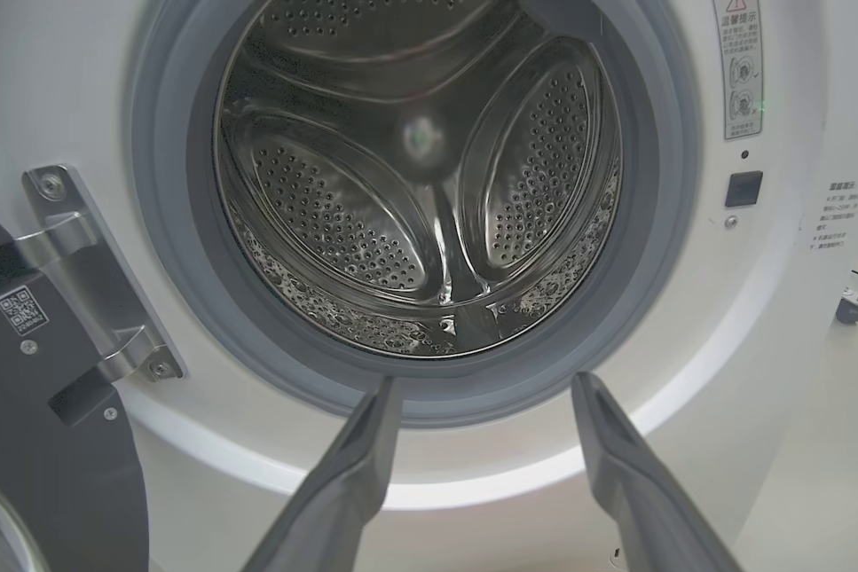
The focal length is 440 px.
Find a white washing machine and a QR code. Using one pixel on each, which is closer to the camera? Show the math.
White washing machine: at (476, 198), depth ≈ 57.0 cm
QR code: at (19, 307), depth ≈ 18.6 cm
Compare the depths: 18.6 < 57.0
Answer: QR code
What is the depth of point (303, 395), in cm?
30.0
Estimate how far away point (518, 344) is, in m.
0.357
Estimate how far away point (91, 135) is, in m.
0.204
